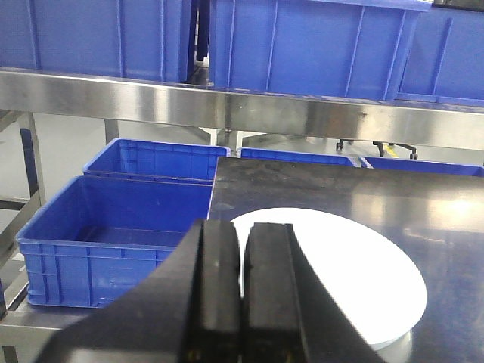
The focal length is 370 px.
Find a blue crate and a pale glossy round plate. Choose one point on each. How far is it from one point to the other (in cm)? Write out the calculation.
Blue crate: pixel (103, 234), depth ≈ 113.2 cm
Pale glossy round plate: pixel (373, 281), depth ≈ 34.2 cm
Gap in the image plane ≈ 52.7 cm
Depth gap = 113.2 - 34.2 = 79.0 cm
Total distance = √(gap in the image plane² + depth gap²) = √(52.7² + 79.0²) = 95.0 cm
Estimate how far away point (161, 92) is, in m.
0.573
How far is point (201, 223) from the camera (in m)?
0.111
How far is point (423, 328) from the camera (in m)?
0.296
